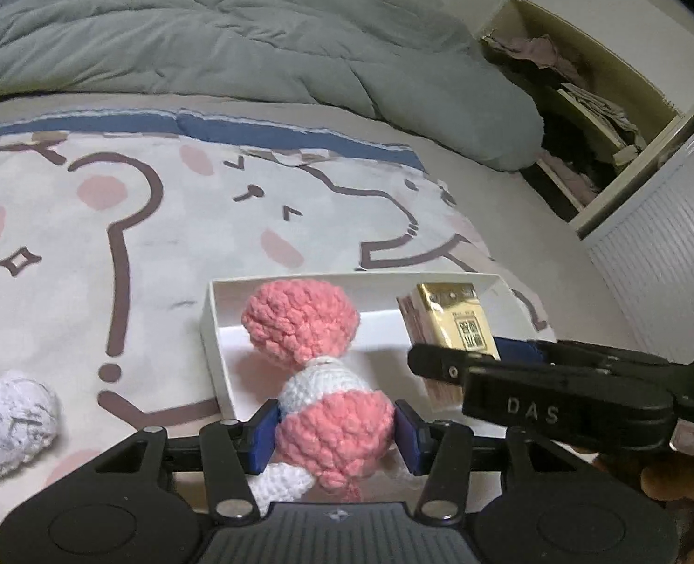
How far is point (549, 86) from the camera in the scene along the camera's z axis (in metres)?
0.935

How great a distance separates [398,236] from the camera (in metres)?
0.397

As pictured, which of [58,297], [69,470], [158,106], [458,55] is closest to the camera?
[69,470]

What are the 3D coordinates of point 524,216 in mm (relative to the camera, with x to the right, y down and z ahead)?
(434, -173, 771)

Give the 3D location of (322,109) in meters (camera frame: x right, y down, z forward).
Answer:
(-0.042, -0.311, 0.570)

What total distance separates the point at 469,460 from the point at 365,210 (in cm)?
34.5

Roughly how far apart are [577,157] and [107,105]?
4.575 ft

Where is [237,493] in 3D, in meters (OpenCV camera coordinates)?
(-0.023, 0.044, 0.060)

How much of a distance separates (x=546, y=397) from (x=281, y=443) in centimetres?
9.9

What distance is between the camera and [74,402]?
14.0cm

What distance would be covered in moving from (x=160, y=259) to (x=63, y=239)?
8.0cm

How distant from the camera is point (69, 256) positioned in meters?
0.186

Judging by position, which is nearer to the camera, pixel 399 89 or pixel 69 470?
pixel 69 470

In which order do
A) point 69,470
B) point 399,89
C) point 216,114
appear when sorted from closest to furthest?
point 69,470
point 216,114
point 399,89

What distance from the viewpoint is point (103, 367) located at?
162 mm

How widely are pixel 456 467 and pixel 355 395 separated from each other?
0.057 m

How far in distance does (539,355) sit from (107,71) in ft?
1.905

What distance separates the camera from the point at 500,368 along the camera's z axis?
122 millimetres

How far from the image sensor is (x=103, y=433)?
140 millimetres

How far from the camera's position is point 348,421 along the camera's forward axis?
4.54 inches

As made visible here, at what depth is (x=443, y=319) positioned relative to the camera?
189 mm

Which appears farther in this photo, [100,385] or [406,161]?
[406,161]
